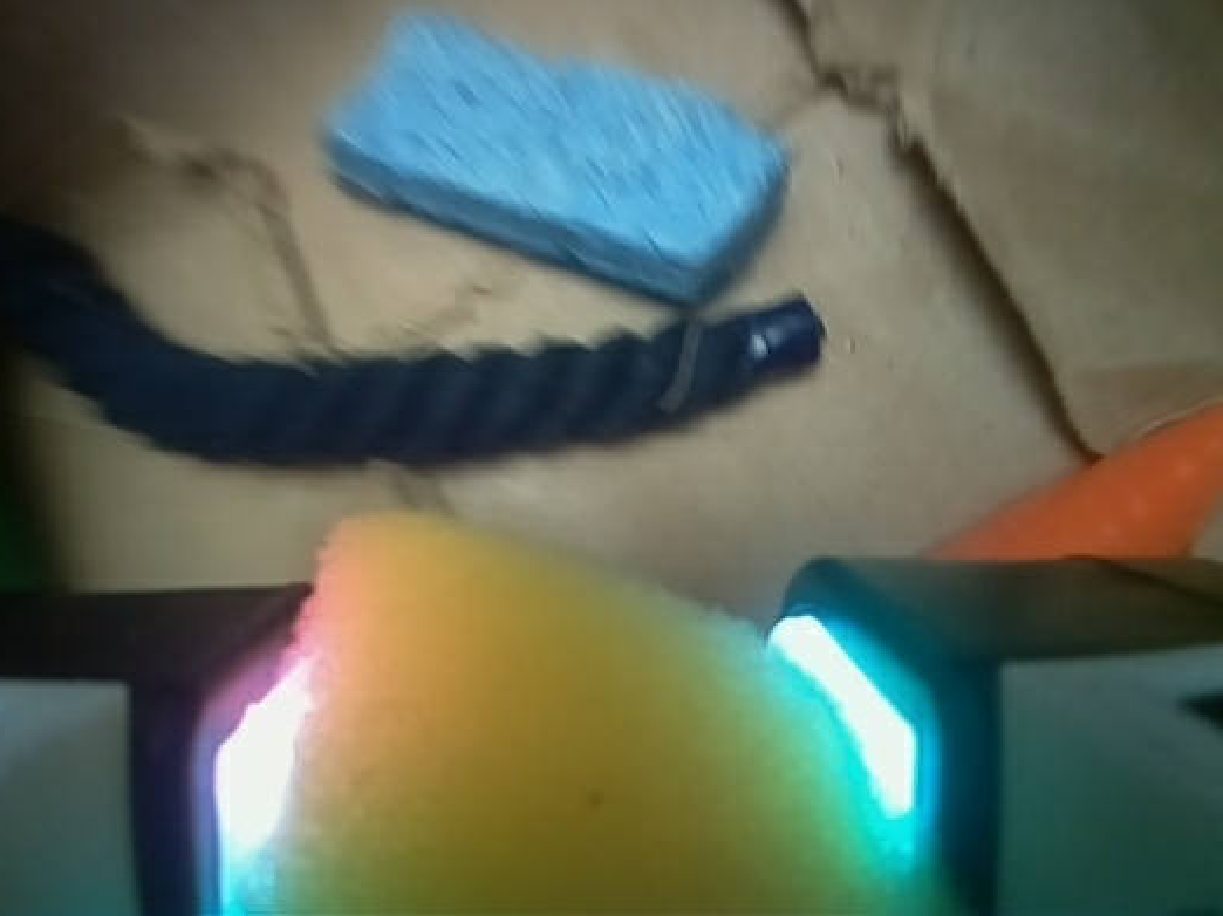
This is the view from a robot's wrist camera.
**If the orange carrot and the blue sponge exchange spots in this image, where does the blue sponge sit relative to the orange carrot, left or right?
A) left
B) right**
B) right

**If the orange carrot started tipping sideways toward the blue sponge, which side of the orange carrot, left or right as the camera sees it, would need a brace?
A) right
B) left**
B) left

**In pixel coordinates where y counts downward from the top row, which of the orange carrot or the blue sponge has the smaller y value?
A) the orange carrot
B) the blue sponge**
B) the blue sponge

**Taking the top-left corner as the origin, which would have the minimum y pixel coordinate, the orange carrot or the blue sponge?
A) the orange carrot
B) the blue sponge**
B) the blue sponge

